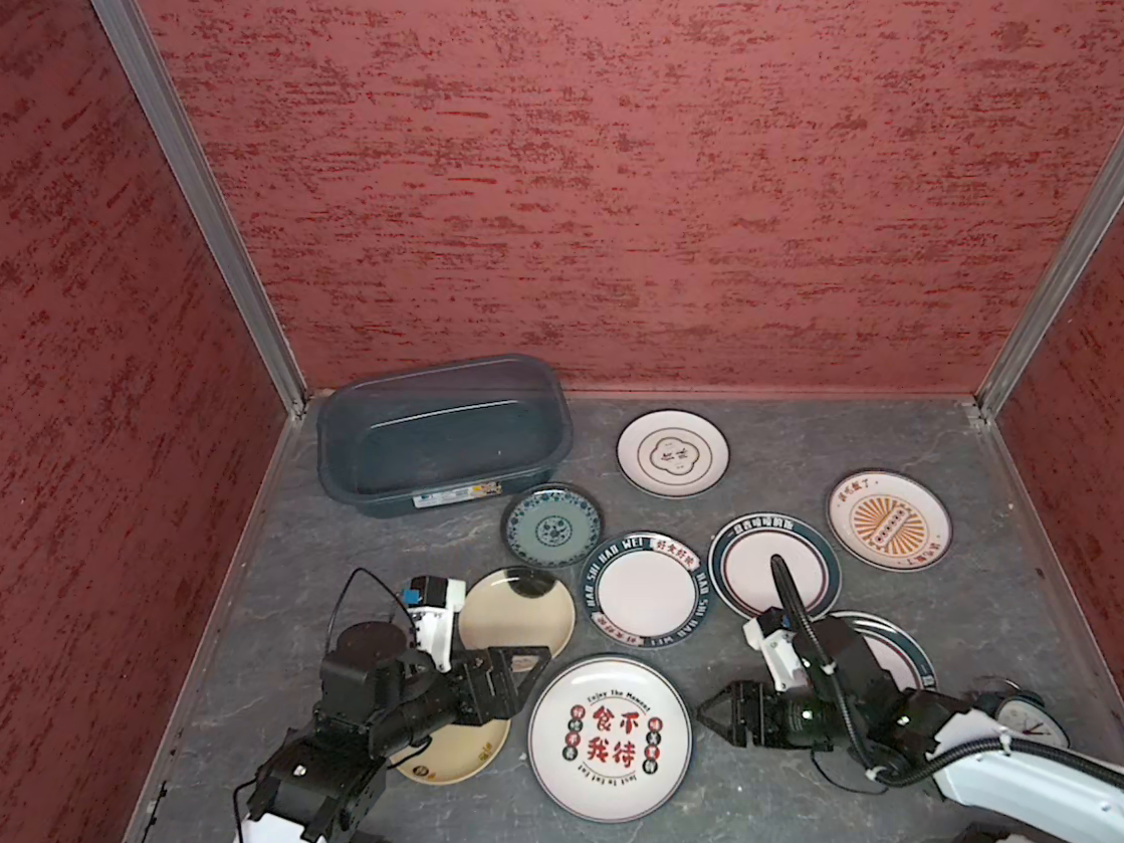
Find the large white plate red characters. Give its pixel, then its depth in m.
(609, 739), 0.869 m
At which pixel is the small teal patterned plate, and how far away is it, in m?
(550, 524), 1.075 m
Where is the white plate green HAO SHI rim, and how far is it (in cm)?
(640, 590), 100.4 cm
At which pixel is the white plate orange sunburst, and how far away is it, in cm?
(892, 519), 108.4 cm
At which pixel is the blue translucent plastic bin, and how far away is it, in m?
(388, 442), 1.184 m
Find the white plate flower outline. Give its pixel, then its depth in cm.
(673, 453), 116.2 cm
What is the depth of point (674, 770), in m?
0.835
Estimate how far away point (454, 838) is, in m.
0.803
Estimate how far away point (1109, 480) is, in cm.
99.6
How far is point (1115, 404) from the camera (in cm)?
99.1
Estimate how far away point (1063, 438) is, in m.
1.098
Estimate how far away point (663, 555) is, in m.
1.036
